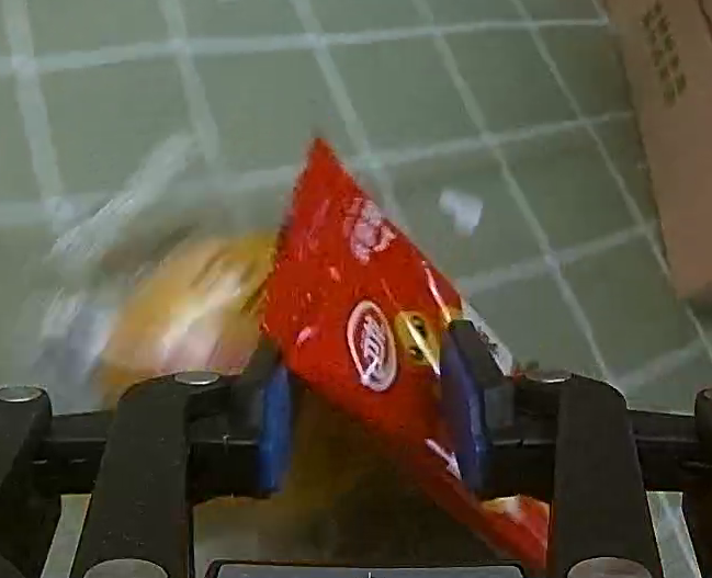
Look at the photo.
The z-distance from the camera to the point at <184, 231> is 220 millimetres.
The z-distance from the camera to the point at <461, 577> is 67 millimetres.
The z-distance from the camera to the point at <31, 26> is 223 millimetres.
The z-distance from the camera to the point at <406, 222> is 251 millimetres.
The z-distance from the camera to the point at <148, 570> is 67 millimetres.
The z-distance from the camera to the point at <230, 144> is 237 millimetres.
